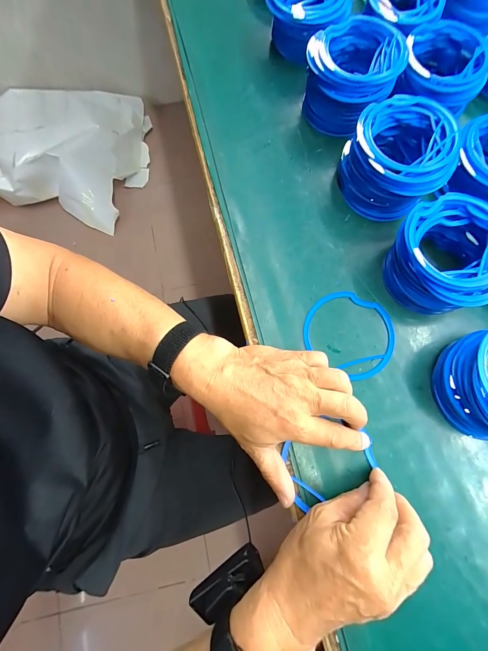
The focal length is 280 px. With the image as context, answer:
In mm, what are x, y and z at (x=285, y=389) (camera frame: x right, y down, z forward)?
(36, 56, 248)

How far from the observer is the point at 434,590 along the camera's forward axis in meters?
0.248

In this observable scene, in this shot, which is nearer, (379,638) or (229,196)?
(379,638)

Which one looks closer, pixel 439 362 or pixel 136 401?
pixel 439 362

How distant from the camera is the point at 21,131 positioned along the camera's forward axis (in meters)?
1.109

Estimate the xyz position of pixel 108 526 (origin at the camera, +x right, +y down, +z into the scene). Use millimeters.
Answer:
(-187, 275, 388)

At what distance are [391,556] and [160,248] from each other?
1276 mm

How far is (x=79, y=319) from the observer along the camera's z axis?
279 millimetres

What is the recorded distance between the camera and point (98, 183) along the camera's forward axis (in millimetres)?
1135

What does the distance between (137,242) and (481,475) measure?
129.8 cm

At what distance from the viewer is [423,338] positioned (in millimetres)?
301

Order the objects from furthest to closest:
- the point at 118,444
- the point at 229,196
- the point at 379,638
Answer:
the point at 118,444 > the point at 229,196 > the point at 379,638

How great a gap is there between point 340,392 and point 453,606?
0.209 metres

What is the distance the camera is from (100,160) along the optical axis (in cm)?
113.5

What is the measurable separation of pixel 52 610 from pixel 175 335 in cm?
123.9

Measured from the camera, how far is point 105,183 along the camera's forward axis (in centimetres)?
115.5

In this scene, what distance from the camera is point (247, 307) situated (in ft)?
1.028

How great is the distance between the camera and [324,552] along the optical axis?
207 mm

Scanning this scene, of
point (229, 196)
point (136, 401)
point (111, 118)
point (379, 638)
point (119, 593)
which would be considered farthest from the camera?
point (111, 118)

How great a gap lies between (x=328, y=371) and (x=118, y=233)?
1.229m

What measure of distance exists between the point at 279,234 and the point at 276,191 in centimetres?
6.0

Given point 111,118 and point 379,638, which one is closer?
point 379,638

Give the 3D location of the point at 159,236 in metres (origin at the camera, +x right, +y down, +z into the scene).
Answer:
(-0.380, -0.400, 1.263)
